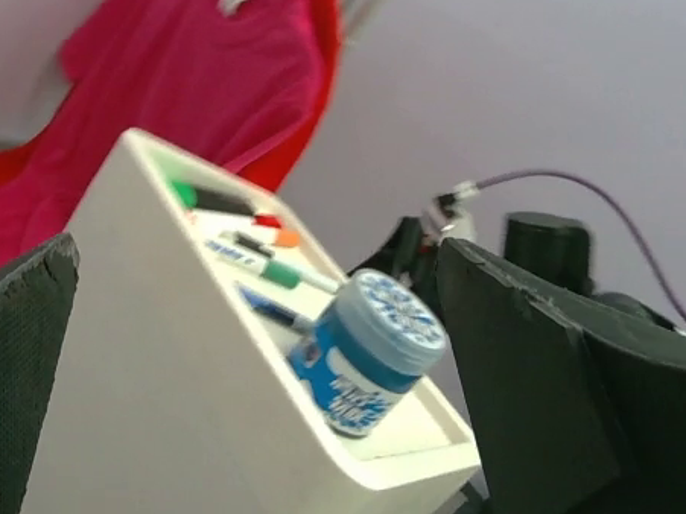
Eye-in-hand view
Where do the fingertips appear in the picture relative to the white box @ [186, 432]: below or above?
The fingertips appear above the white box @ [186, 432] in the picture.
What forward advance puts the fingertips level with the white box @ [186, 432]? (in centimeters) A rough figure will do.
Close to 1 cm.
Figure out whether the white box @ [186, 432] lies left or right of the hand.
Left, no doubt.
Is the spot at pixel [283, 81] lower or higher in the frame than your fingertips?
The spot at pixel [283, 81] is higher in the frame.
